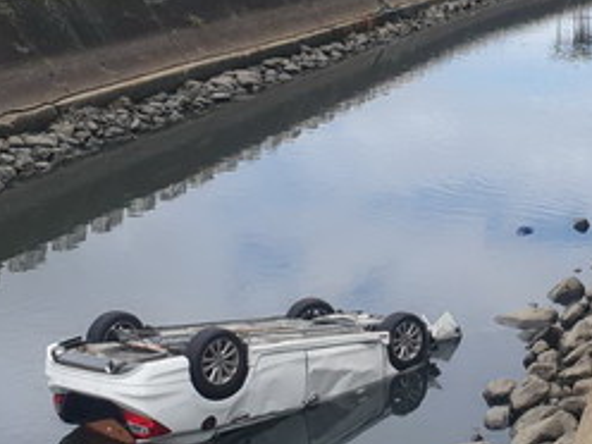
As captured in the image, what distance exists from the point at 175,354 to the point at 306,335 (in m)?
1.43

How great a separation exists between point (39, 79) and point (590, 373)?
1383cm

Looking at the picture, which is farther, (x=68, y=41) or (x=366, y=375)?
(x=68, y=41)

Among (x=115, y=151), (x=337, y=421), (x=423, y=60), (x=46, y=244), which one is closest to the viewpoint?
(x=337, y=421)

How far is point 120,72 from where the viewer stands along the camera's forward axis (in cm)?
2335

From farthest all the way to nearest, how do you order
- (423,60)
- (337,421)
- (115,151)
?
(423,60) → (115,151) → (337,421)

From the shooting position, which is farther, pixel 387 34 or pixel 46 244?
pixel 387 34

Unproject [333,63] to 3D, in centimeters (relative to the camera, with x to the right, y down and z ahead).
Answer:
(86, -367, 2916)

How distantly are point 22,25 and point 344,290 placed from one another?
10.3 m

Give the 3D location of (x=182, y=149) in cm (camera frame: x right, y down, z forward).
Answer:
(-185, -119, 2071)

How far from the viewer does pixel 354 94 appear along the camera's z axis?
26057 millimetres

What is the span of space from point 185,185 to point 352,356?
28.9ft

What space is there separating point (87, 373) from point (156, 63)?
53.2ft

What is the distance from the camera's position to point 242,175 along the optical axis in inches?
758

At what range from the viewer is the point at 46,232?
52.9ft

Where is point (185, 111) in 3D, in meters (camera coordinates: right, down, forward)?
(-2.01, -2.02, 23.06)

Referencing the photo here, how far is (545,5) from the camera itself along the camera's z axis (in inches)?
1677

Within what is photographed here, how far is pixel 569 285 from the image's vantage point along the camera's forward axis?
12.7 metres

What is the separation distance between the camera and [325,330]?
33.6 feet

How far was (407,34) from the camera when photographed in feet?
113

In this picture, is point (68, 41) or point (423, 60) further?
point (423, 60)

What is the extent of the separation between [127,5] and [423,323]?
15028mm

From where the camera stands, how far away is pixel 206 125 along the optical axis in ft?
73.8
